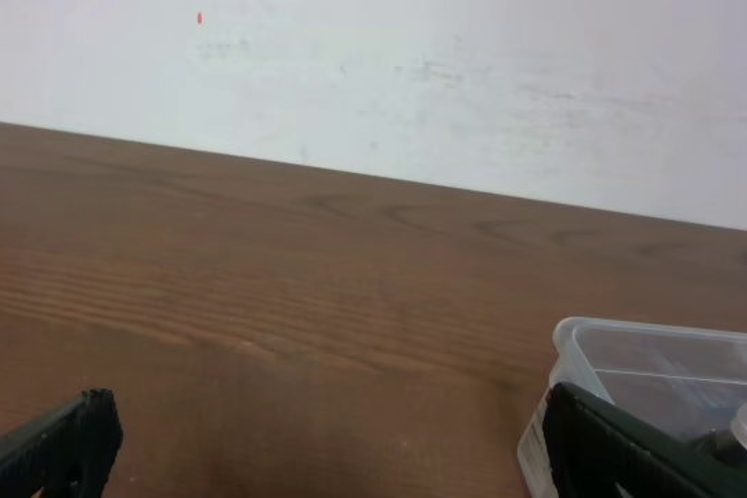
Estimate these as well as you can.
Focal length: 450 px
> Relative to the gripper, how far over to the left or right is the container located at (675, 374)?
right 0.208 m
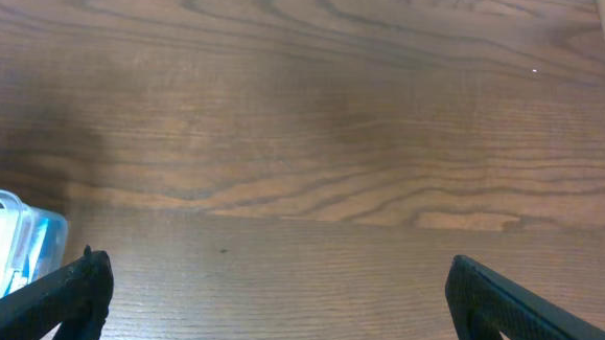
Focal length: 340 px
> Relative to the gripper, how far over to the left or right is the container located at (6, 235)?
left 0.232 m
